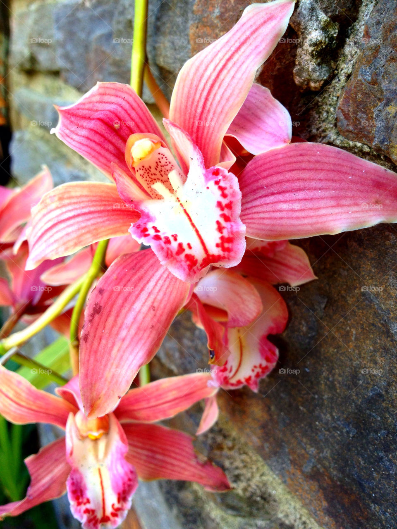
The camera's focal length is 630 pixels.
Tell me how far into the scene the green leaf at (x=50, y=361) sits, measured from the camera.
0.261 metres
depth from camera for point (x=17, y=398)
0.194 metres
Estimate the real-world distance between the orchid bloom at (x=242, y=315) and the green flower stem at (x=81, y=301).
0.053 metres
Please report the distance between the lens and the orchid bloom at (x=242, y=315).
0.181 metres
